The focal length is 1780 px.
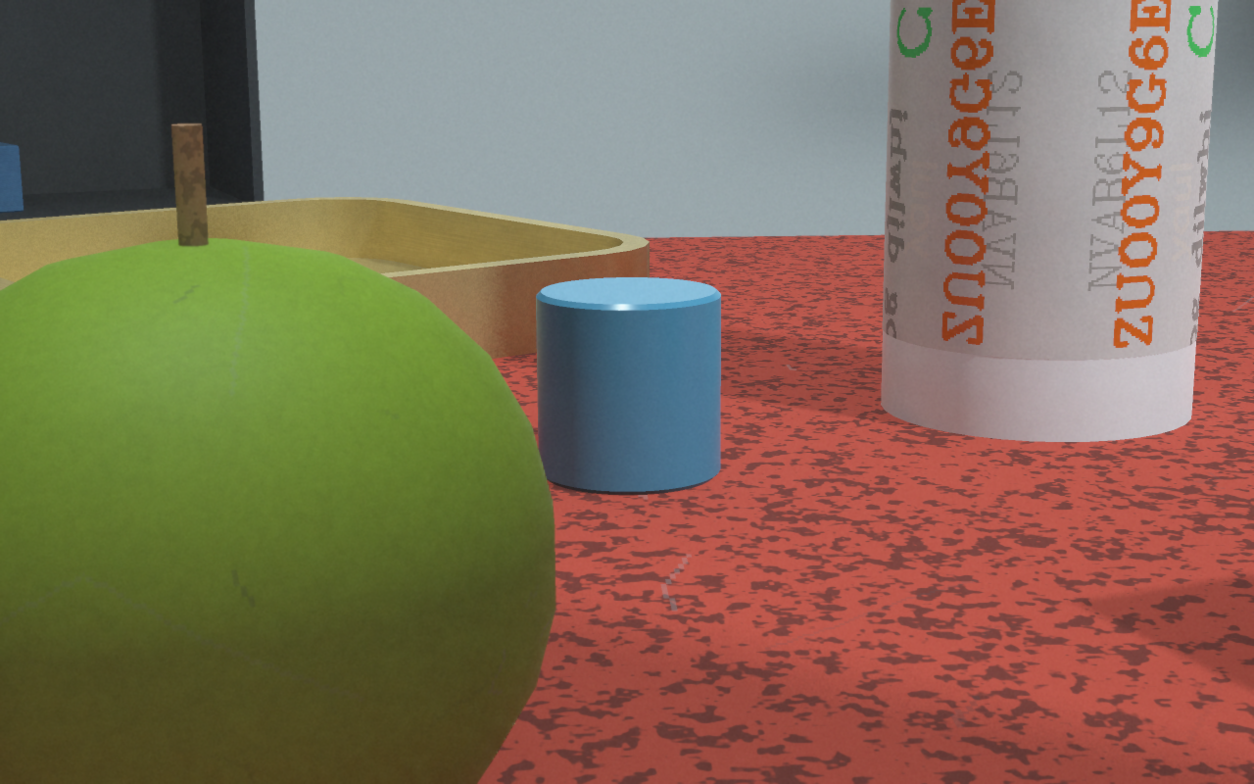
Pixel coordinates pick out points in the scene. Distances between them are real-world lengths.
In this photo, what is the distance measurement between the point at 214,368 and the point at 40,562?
0.061 ft

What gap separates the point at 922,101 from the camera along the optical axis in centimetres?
32.0

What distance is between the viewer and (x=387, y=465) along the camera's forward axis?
136 mm

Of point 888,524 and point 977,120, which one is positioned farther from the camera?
point 977,120

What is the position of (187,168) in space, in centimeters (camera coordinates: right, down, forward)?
(-3.7, -1.9, 15.0)

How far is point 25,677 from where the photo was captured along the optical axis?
12.9cm

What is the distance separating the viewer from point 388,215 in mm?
529

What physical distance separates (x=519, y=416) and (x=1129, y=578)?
118 mm

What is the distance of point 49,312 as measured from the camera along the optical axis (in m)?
0.139

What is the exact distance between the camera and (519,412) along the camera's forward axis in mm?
158

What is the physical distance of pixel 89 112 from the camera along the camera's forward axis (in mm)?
1441

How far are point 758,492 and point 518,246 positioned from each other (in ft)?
0.671

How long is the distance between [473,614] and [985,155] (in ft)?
0.644

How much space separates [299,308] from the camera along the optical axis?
0.463ft

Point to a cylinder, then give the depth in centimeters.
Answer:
(629, 384), 28.0 centimeters

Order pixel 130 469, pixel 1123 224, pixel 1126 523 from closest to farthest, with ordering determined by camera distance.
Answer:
pixel 130 469, pixel 1126 523, pixel 1123 224

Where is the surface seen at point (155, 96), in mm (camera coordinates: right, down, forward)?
(-386, -242, 1459)

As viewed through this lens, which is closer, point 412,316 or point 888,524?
point 412,316
